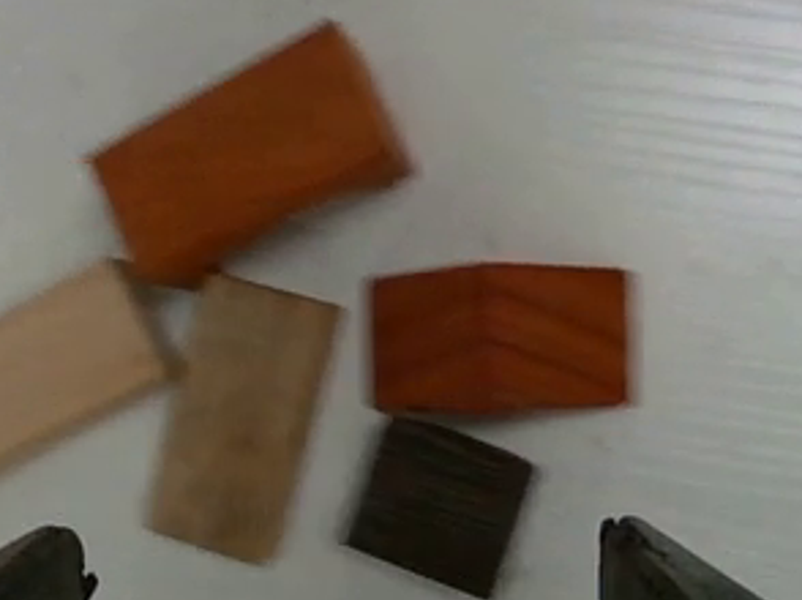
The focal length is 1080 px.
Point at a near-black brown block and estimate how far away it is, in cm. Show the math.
Position in the image: (440, 511)
Edge pixels: (366, 475), (514, 532)
Size in the image = √((514 − 366)² + (532 − 475)²) = 159 px
Physical size ≈ 3.3 cm
Distance from the camera = focal length × physical size / size in the image = 1080 × 3.3 / 159 = 22.4 cm
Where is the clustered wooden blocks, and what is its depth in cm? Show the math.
Position in the image: (241, 151)
Edge pixels: (116, 224), (380, 92)
Size in the image = √((380 − 116)² + (224 − 92)²) = 295 px
Physical size ≈ 6.0 cm
Distance from the camera = focal length × physical size / size in the image = 1080 × 6.0 / 295 = 22.0 cm
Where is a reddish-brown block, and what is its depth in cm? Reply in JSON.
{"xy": [500, 339], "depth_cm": 21.1}
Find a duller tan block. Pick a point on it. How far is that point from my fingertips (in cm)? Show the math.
Where the fingertips would meet: at (338, 550), depth ≈ 14.9 cm
Duller tan block: at (241, 418), depth ≈ 23.5 cm
Ahead = object depth − fingertip depth = 23.5 − 14.9 = 8.6 cm
Right of the fingertips ≈ -2.4 cm
Down from the fingertips ≈ -1.8 cm
Straight-line distance = √(ahead² + right² + down²) = √(8.6² + (-2.4)² + (-1.8)²) = 9.1 cm
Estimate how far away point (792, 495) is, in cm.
22.7
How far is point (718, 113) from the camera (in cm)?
22.7
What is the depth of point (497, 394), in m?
0.21
